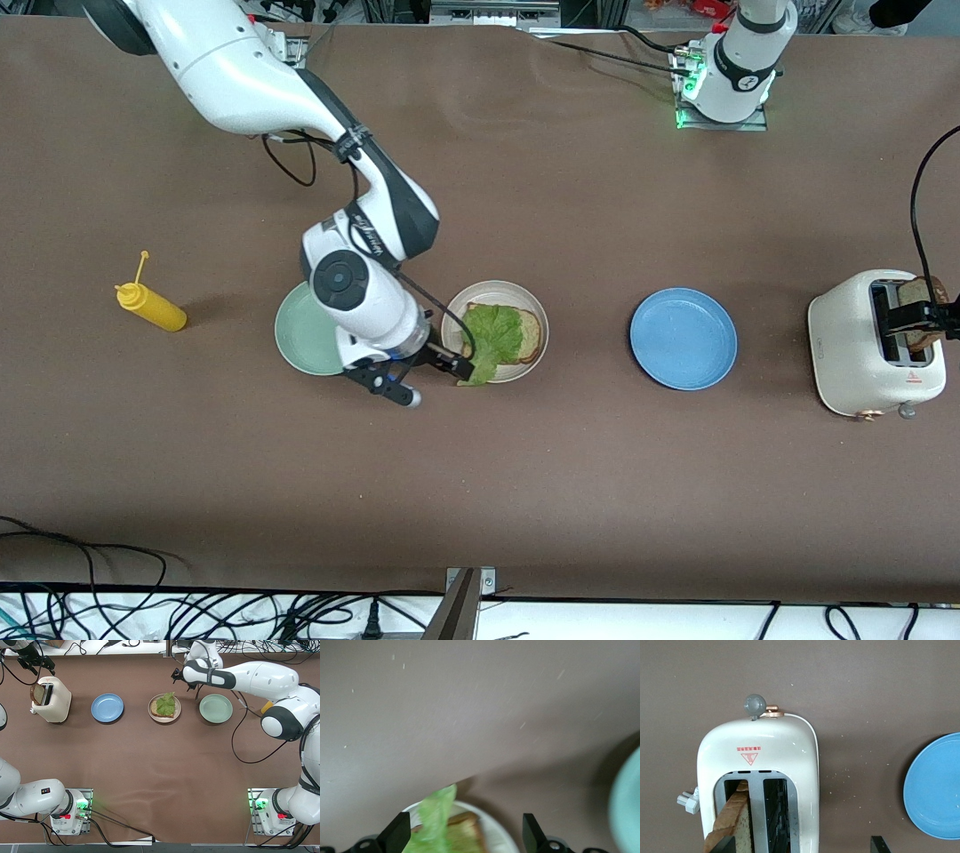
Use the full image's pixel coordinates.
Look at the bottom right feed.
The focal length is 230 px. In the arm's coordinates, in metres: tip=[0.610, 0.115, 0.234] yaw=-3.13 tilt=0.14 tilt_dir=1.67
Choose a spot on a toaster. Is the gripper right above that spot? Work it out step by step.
Toaster: at (758, 752)
Going straight down, the gripper lands at: (807, 795)
Error right in the image ≈ -0.048 m
Error up in the image ≈ 0.049 m
Image right, in the arm's axes = (cos(yaw), sin(yaw)) = (cos(-3.13), sin(-3.13)) = (-1.000, -0.012)
Image up, in the arm's axes = (-sin(yaw), cos(yaw)) = (0.012, -1.000)
Move = error right × image right + error up × image up = -0.048 × (-1.000, -0.012) + 0.049 × (0.012, -1.000) = (0.049, -0.048) m
Goal = tip + move = (0.610, 0.115) + (0.049, -0.048) = (0.659, 0.067) m
Length of the move = √(0.049² + (-0.048)²) = 0.069 m
Lined up (within 0.02 m)? 0.069 ≥ 0.02, so no
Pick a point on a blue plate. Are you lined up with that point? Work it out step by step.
Blue plate: at (957, 785)
Going straight down, the gripper lands at: (807, 795)
Error right in the image ≈ 0.267 m
Error up in the image ≈ -0.055 m (measured parallel to the ground, though from here the point appears above the landing spot)
Image right, in the arm's axes = (cos(yaw), sin(yaw)) = (cos(-3.13), sin(-3.13)) = (-1.000, -0.012)
Image up, in the arm's axes = (-sin(yaw), cos(yaw)) = (0.012, -1.000)
Move = error right × image right + error up × image up = 0.267 × (-1.000, -0.012) + (-0.055) × (0.012, -1.000) = (-0.268, 0.052) m
Goal = tip + move = (0.610, 0.115) + (-0.268, 0.052) = (0.342, 0.167) m
Length of the move = √((-0.268)² + 0.052²) = 0.273 m
Lined up (within 0.02 m)? 0.273 ≥ 0.02, so no
